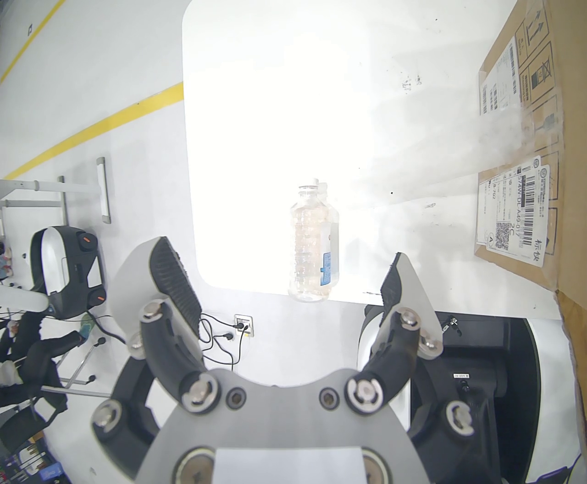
> distance camera the white table @ column 274, row 91
Report lengths in centimeters. Reply in plain English.
Measured from the camera, the white table @ column 274, row 91 is 36.6 cm away.
> Which one's nearer, point column 290, row 345 or point column 47, row 169? Reply in plain English.
Weighing point column 290, row 345 against point column 47, row 169 for camera distance, the nearer is point column 290, row 345.
> What's the z-distance of point column 357, row 202 from the camera, in centimeters? Reply in plain English.
The estimated depth of point column 357, row 202 from the camera is 33.1 cm.
> Pick the farther one: point column 377, row 79 or point column 100, row 61. Reply in plain English.
Of point column 377, row 79 and point column 100, row 61, the more distant from the viewpoint is point column 100, row 61.
> Point column 110, row 330 vs point column 334, row 288: is the first one nearer the camera? Yes or no?
No.
> I need the actual distance from the white table @ column 274, row 91 to point column 334, row 288, not the on-screen one. Report lengths in centimeters. Reply in plain English.
As the crow flies, the white table @ column 274, row 91 to point column 334, row 288 is 34.7 cm.
> What's the as-the-crow-flies distance from point column 377, row 79 to point column 100, row 61, in centimeters? Reply in plain English.
As the crow flies, point column 377, row 79 to point column 100, row 61 is 206.9 cm.
